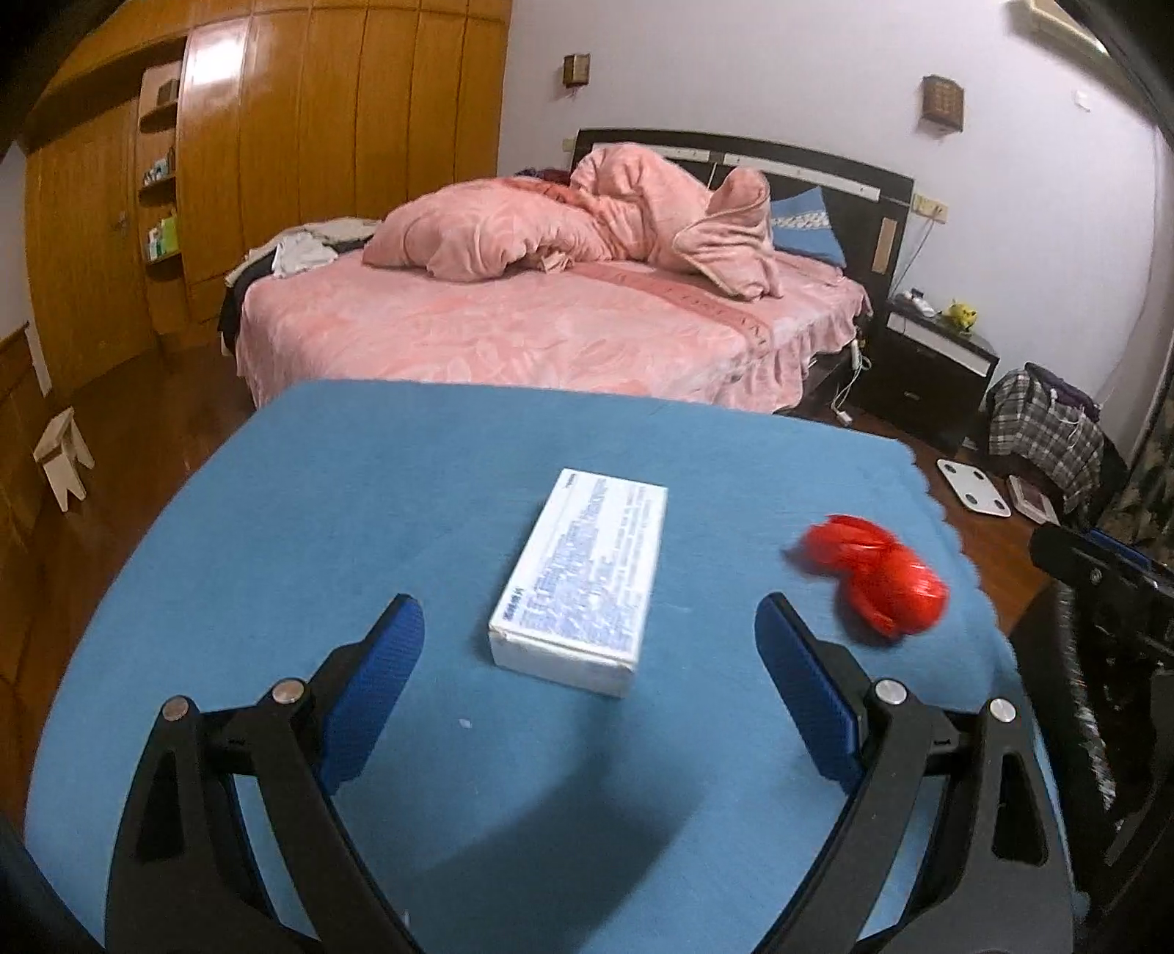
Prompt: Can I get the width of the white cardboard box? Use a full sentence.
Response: To fit around the white cardboard box, the fingers should spread 5.6 cm.

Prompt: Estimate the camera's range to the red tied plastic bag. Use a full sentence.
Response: In this image, the depth of the red tied plastic bag is roughly 18.9 cm.

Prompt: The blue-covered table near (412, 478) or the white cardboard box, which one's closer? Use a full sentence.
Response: Between the white cardboard box and the blue-covered table, the one more in the foreground is the white cardboard box.

